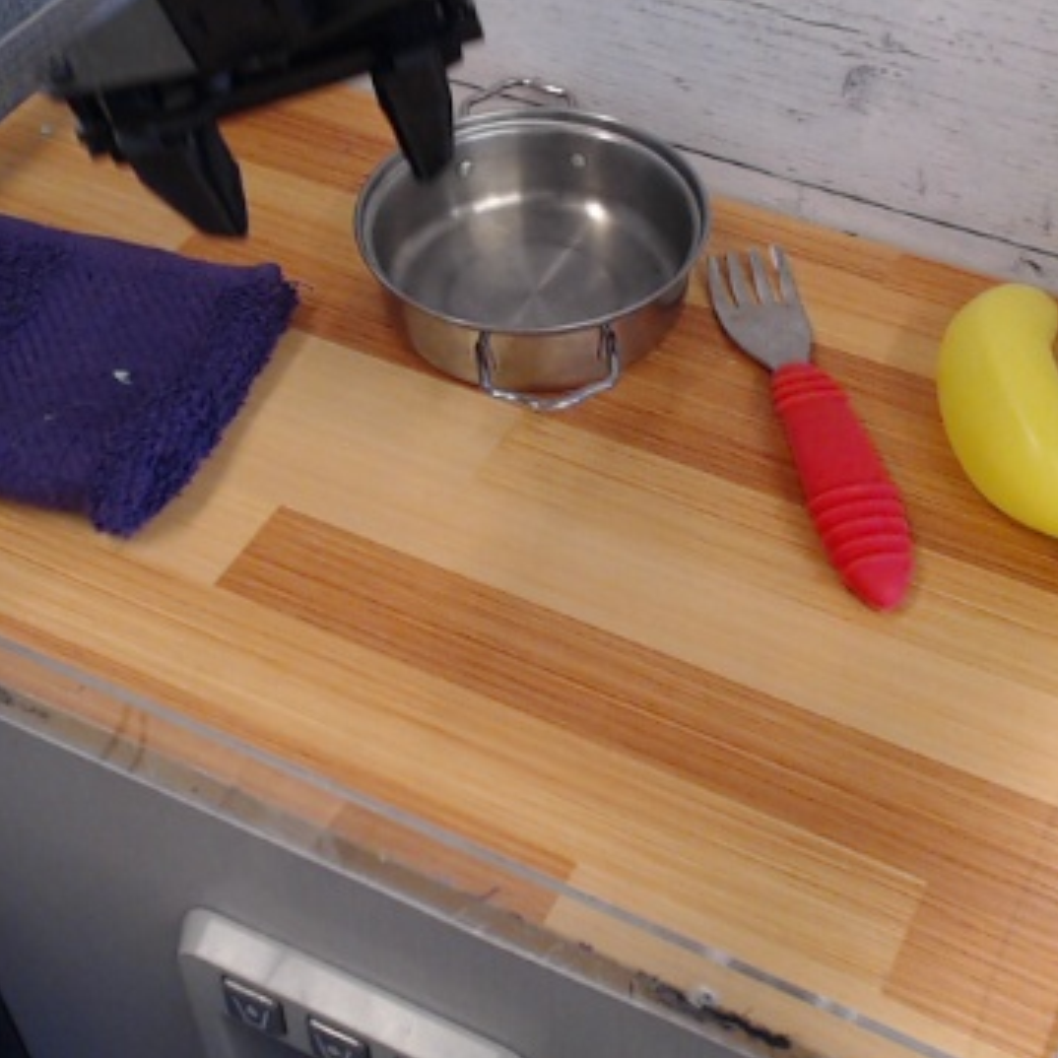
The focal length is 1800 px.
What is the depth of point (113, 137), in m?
0.437
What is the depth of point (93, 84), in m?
0.416
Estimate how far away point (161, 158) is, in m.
0.433
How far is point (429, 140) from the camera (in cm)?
45.1
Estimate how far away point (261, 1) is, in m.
0.399
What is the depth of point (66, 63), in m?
0.420
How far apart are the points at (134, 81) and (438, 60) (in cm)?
7.1
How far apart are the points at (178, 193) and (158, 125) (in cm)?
2.3
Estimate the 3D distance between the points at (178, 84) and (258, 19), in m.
0.041
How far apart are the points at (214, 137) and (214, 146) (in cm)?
0.4
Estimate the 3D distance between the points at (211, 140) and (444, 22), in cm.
7.4
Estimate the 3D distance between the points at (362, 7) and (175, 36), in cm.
4.5
